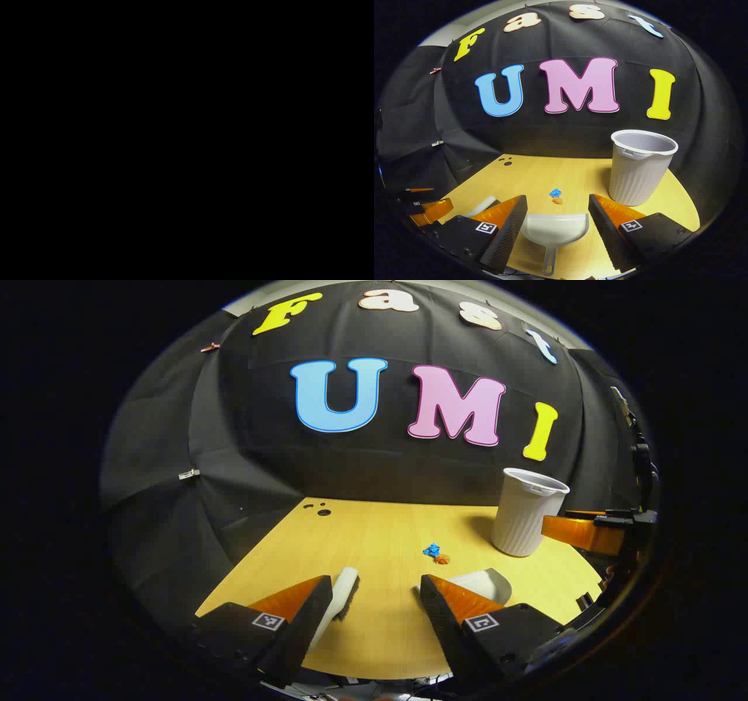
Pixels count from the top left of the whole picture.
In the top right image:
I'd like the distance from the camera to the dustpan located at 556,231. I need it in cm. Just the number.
28.7
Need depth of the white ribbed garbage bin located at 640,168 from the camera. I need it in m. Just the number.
0.287
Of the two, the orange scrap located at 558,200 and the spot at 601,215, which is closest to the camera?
spot at 601,215
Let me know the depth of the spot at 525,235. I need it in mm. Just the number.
263
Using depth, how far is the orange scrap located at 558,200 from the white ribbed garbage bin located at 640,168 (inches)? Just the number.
12.2
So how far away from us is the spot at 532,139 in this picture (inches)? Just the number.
27.7
